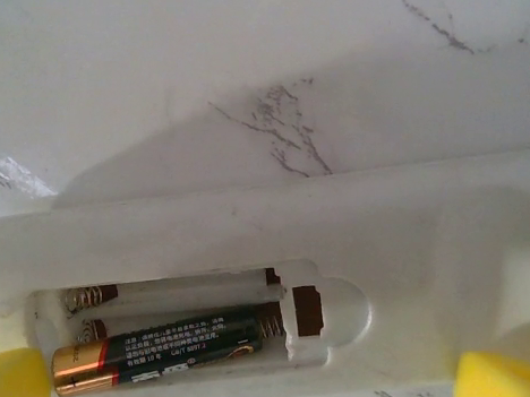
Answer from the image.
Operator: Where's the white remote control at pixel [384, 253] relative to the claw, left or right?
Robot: right
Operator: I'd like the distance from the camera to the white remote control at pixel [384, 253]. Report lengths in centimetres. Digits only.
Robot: 8.6
